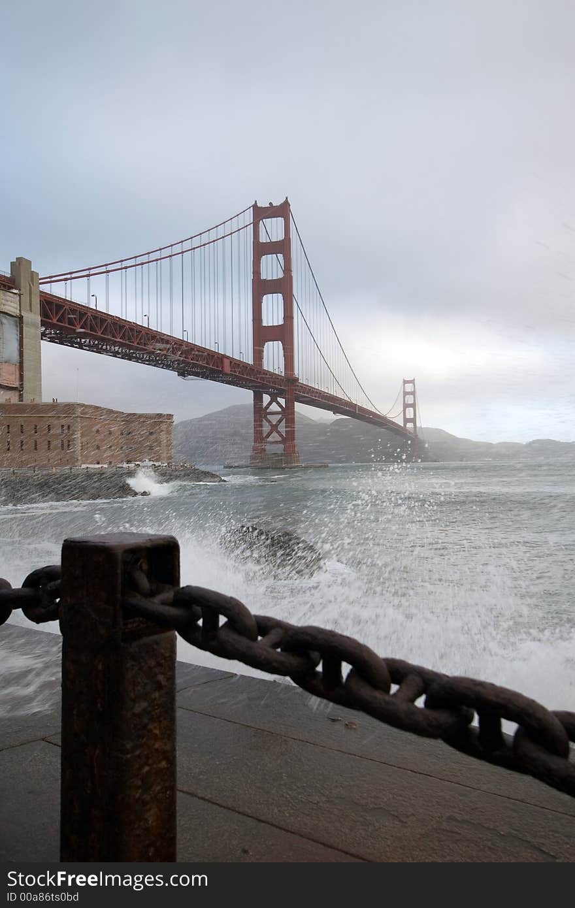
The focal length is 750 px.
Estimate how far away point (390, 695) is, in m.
1.097
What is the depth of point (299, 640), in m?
1.167
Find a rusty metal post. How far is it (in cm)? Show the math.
Location: (117, 705)
Endpoints: (114, 535), (120, 860)
Apparent span = sqrt((120 - 114)**2 + (860 - 535)**2) = 325 px
True span ~ 54.0 cm
Depth = focal length * true span / apparent span = 750 * 54.0 / 325 = 124.6 cm
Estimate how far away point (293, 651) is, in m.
1.172
